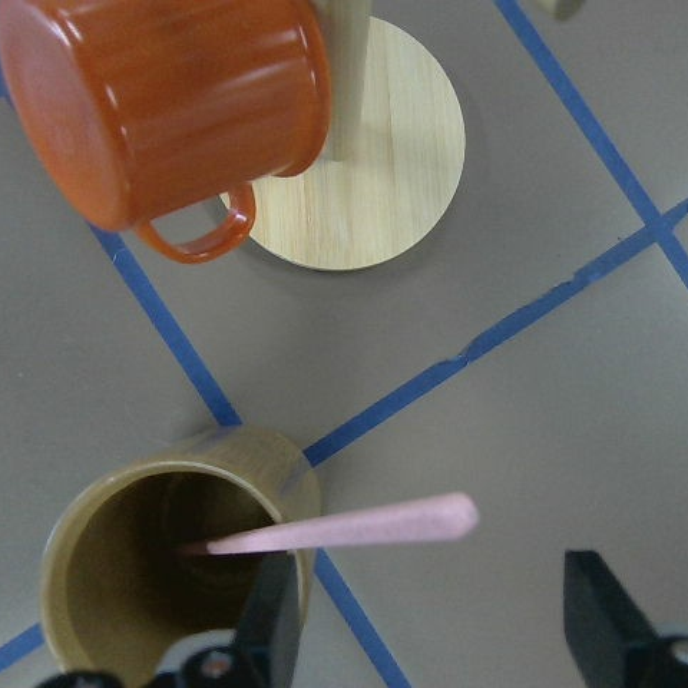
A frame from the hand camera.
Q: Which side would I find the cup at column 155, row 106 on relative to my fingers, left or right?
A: Left.
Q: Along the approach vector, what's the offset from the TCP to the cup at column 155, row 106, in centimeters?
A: 2.2 centimeters.
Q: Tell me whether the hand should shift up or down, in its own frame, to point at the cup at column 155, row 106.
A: Up.
